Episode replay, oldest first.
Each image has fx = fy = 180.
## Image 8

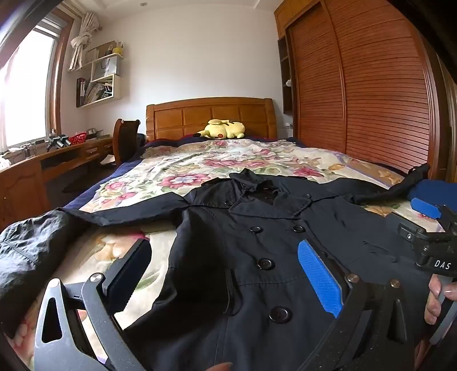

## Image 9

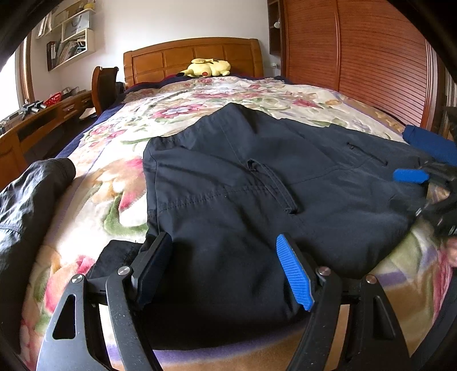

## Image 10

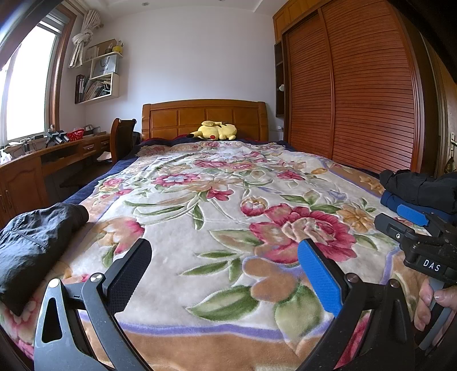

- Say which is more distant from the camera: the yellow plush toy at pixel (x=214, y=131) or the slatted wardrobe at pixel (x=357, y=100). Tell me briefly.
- The yellow plush toy sits farther back.
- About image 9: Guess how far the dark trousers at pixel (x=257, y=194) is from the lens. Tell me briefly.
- That's 16.5 cm.
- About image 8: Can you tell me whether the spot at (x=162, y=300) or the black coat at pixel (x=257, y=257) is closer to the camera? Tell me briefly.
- The nearer one is the spot at (x=162, y=300).
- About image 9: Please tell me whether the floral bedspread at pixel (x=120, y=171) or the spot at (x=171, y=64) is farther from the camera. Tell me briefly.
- The spot at (x=171, y=64) is the more distant one.
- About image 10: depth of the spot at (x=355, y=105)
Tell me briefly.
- Roughly 75.2 cm from the viewpoint.
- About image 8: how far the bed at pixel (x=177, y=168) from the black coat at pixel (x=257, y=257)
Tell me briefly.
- That's roughly 69.2 cm.
